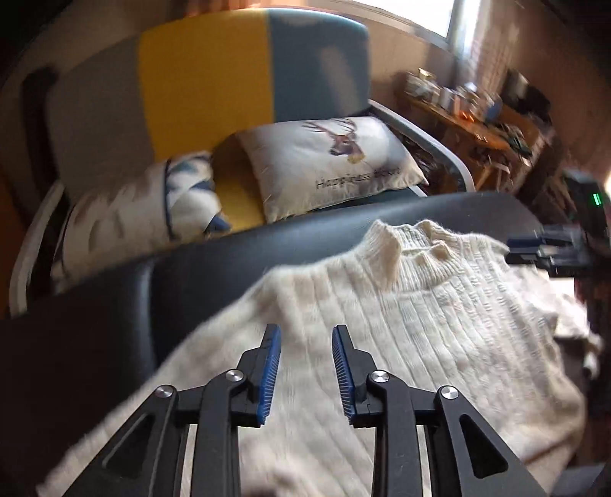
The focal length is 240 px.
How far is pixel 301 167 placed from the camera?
1.571 feet

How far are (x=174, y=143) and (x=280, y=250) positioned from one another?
50.2cm

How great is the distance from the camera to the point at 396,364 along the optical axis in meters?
0.171

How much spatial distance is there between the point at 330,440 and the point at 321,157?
1.697 feet

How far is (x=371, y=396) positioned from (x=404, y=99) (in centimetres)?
124.3

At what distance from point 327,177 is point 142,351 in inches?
18.59

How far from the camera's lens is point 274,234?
0.250 metres

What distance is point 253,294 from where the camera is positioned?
0.628 ft

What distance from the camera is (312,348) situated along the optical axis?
0.173 metres

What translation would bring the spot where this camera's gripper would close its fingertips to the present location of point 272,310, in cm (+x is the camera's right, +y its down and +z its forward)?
(-2.5, -0.2, 5.3)

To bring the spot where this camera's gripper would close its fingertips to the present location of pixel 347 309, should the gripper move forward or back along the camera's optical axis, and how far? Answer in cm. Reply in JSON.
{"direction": "forward", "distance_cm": 6.6}

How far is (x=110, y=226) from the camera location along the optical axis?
34.2 centimetres

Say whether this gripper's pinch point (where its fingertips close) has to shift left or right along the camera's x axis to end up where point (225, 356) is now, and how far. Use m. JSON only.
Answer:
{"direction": "left", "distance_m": 0.057}

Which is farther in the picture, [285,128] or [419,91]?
[419,91]

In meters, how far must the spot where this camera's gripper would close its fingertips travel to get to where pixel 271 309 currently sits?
0.059

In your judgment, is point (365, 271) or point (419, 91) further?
point (419, 91)

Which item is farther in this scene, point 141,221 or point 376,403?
point 141,221

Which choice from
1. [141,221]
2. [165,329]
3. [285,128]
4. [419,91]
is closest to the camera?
[165,329]

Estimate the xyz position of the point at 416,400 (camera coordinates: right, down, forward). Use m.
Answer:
(0.040, 0.047, 0.068)

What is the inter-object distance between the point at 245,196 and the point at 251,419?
51.7 cm

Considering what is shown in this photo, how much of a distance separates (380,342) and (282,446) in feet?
0.372

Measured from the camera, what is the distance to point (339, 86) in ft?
1.797

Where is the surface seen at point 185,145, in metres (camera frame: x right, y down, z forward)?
(-0.312, -0.324, 0.500)

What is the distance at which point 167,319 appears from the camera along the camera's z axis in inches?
7.42

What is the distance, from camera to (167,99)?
39.2 cm

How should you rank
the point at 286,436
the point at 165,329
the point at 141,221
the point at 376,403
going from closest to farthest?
the point at 376,403, the point at 286,436, the point at 165,329, the point at 141,221

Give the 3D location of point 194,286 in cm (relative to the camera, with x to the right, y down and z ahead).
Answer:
(-10.5, 1.7, 20.9)
